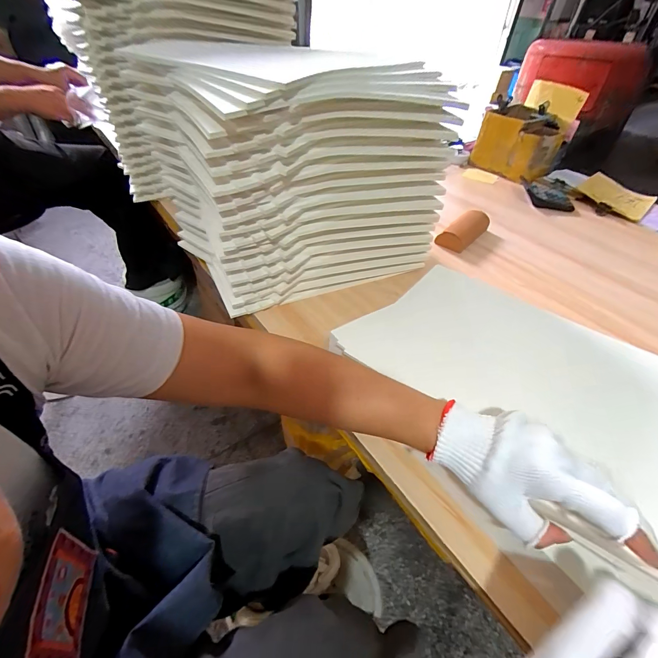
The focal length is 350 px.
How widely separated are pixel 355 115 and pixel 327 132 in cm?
4.0

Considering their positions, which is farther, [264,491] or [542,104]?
[542,104]

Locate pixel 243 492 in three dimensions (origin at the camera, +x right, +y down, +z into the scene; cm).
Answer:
(-11.3, 21.6, 46.0)

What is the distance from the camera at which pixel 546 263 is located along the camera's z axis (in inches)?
29.30

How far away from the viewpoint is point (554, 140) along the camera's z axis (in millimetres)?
1020

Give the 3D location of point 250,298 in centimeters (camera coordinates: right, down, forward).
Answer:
(-12.2, -4.7, 54.3)

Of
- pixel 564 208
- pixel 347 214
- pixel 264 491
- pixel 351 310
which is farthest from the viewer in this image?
pixel 564 208

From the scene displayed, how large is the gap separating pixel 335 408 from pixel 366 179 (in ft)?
1.103

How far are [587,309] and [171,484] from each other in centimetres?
75.3

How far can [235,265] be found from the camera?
499 mm

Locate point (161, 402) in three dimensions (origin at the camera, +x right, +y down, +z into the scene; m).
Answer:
(-0.683, 0.302, 1.424)

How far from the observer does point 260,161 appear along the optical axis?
395 mm

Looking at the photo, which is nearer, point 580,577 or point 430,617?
point 580,577

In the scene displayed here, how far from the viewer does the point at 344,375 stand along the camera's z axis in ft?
1.088

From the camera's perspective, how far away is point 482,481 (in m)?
0.286

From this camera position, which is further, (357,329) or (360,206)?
(360,206)

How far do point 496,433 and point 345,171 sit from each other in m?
0.369

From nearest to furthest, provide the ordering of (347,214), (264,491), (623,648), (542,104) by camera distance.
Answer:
1. (623,648)
2. (264,491)
3. (347,214)
4. (542,104)

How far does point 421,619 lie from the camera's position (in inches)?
38.05

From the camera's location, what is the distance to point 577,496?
248 millimetres

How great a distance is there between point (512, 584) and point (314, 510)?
0.232 metres

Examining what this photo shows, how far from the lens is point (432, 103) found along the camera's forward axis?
0.481 metres

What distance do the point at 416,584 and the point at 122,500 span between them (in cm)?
95.2
